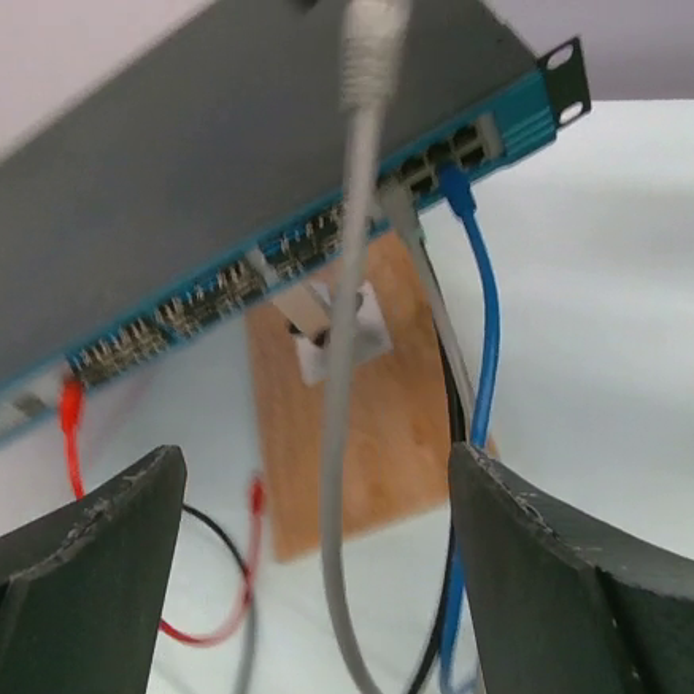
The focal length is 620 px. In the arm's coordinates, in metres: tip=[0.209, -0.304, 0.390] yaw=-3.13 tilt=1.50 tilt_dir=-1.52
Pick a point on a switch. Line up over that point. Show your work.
Switch: at (208, 173)
Spot straight below the gripper: (555, 687)
Gap right in the picture ≈ -0.101 m
Gap up in the picture ≈ 0.242 m
Picture right, in the arm's axes = (cos(yaw), sin(yaw)) = (cos(-3.13), sin(-3.13)) = (-1.000, -0.012)
Picture up, in the arm's axes = (-sin(yaw), cos(yaw)) = (0.012, -1.000)
Move = gap right × picture right + gap up × picture up = -0.101 × (-1.000, -0.012) + 0.242 × (0.012, -1.000) = (0.104, -0.241) m
New position = tip + move = (0.209, -0.304) + (0.104, -0.241) = (0.313, -0.545) m
Distance to move = √(0.104² + (-0.241)²) = 0.262 m
Lined up before the move (within 0.02 m)? 0.262 ≥ 0.02, so no
